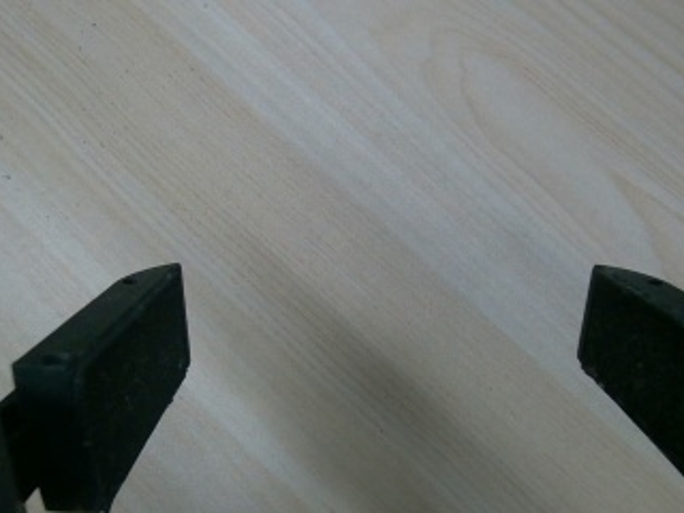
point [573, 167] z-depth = 16.1 cm
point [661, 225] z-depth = 15.9 cm
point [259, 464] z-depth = 13.9 cm
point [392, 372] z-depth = 14.6 cm
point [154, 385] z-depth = 8.0 cm
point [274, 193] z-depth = 15.5 cm
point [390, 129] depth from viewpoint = 16.1 cm
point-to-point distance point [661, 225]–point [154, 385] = 16.6 cm
